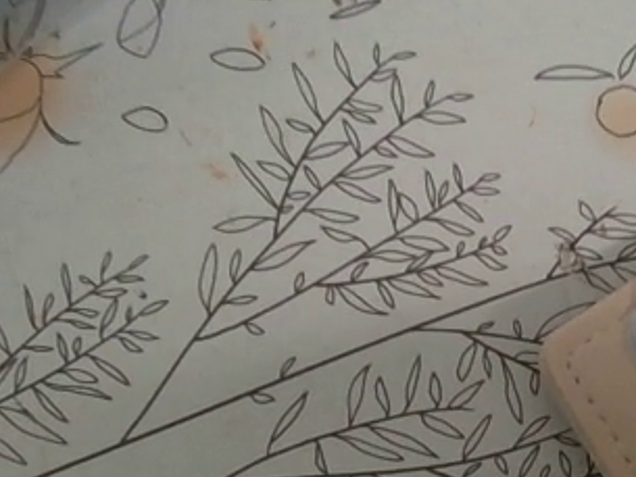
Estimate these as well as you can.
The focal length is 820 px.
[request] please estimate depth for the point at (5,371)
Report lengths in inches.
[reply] 4.4 inches
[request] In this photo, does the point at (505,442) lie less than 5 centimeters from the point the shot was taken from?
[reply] No
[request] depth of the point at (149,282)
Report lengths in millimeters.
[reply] 115 millimeters
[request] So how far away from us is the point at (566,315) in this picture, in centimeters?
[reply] 11.4 centimeters
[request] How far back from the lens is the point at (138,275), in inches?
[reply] 4.5 inches
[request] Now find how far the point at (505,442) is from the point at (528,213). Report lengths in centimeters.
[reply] 3.3 centimeters
